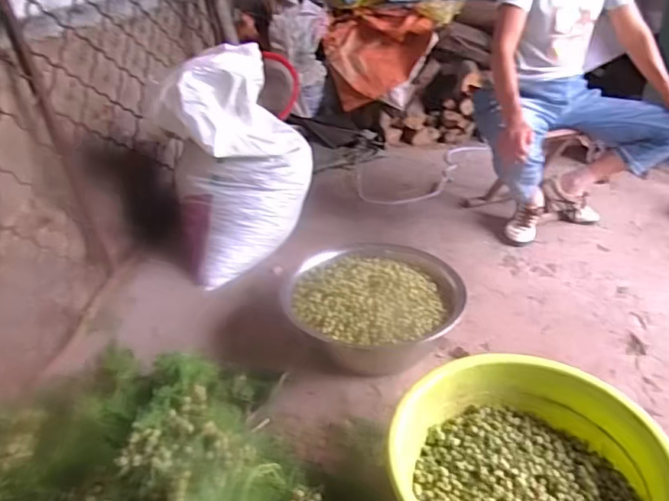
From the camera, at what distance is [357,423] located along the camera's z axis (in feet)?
3.853

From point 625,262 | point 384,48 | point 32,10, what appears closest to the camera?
point 32,10

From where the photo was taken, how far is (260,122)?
1542 mm

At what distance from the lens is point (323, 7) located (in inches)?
95.66

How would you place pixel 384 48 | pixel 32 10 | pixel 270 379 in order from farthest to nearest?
pixel 384 48
pixel 32 10
pixel 270 379

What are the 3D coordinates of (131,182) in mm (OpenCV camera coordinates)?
(-630, -210, 1708)

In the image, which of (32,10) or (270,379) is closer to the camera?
(270,379)

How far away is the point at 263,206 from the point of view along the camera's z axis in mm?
1587

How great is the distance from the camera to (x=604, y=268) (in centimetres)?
163.2

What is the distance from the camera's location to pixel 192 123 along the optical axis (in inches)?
56.73

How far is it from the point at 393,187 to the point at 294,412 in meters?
1.136

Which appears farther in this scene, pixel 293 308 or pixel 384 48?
pixel 384 48

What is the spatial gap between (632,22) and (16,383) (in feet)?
6.424

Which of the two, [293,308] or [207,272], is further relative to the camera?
[207,272]

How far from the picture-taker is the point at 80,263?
147.0cm

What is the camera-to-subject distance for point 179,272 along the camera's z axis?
164.3 cm

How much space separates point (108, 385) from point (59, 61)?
88.9 centimetres

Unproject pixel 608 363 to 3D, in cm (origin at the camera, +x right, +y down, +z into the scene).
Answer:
(63.9, 26.5, 128.4)

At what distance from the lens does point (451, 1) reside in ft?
7.581

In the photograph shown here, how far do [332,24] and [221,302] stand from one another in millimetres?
1463

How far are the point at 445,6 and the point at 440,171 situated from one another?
71.2cm

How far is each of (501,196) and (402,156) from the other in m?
0.556

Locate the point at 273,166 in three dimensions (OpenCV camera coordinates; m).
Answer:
(-0.171, -0.236, 1.535)
